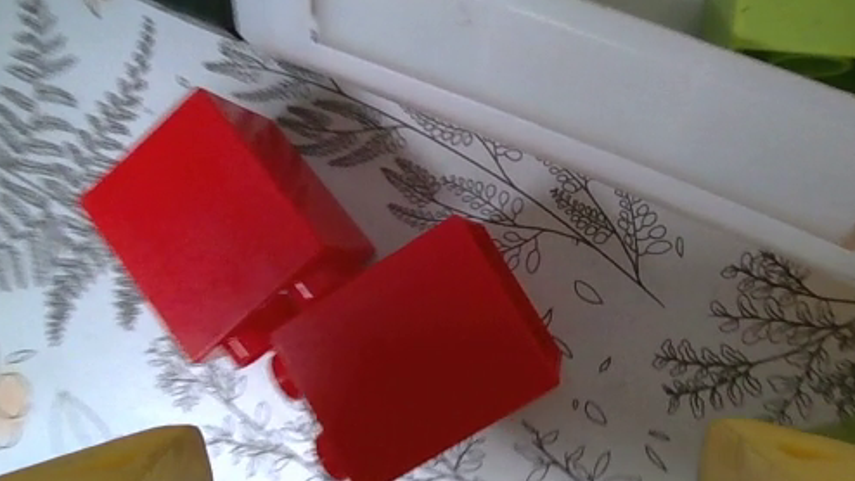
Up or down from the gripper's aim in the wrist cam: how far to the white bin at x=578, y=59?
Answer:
Up 48 mm.
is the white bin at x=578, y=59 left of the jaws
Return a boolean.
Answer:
False
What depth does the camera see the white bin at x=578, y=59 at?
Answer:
99 mm.
